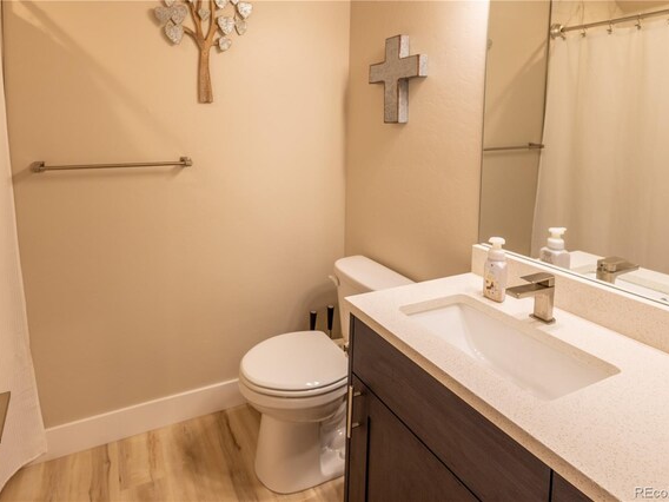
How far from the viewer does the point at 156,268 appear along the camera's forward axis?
1969 millimetres

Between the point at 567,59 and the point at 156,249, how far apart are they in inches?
62.6

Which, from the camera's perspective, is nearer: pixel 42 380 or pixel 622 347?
pixel 622 347

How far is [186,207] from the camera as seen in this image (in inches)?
77.7

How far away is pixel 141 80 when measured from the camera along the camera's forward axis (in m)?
1.80

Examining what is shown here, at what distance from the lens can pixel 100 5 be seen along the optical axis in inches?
66.4

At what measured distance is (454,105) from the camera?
1.59 m

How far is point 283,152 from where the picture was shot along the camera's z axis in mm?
2115

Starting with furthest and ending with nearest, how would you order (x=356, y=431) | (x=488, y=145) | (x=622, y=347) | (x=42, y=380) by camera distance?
1. (x=42, y=380)
2. (x=488, y=145)
3. (x=356, y=431)
4. (x=622, y=347)

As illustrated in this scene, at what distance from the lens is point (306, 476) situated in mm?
1791

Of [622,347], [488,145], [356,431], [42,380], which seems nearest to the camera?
[622,347]

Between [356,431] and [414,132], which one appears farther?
[414,132]

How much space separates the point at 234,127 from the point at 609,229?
1.43m

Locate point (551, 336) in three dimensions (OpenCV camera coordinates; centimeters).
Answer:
(50, 20, 110)

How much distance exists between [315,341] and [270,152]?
83cm

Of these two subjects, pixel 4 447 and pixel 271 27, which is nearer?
pixel 4 447

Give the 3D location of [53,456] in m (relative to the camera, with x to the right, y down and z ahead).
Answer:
(-1.12, 0.82, 1.91)

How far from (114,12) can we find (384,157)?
1.12 m

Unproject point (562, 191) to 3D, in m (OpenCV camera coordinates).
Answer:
(0.64, -0.17, 1.36)

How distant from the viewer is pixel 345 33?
214cm

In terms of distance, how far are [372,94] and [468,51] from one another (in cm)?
56

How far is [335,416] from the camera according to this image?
191cm

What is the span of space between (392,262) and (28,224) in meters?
1.37
